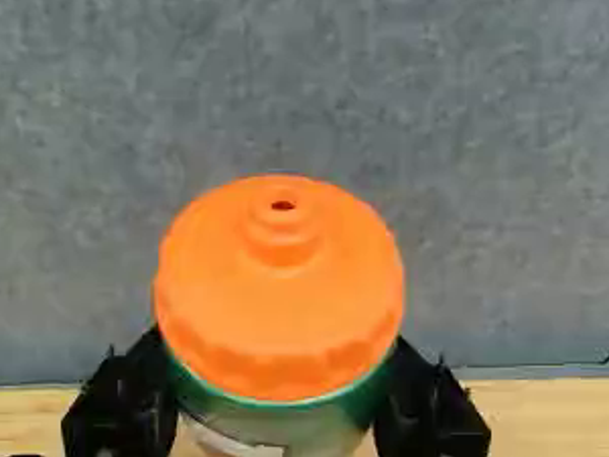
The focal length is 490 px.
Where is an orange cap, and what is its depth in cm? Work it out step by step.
Location: (281, 275)
Opposite edges: (155, 288), (402, 288)
Size in pixels = 402 - 155 = 247 px
Physical size ≈ 6.4 cm
Depth = focal length × physical size / size in pixels = 490 × 6.4 / 247 = 12.7 cm
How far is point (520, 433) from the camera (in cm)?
33.8
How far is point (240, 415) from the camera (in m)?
0.13
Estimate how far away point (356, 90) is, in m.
0.21
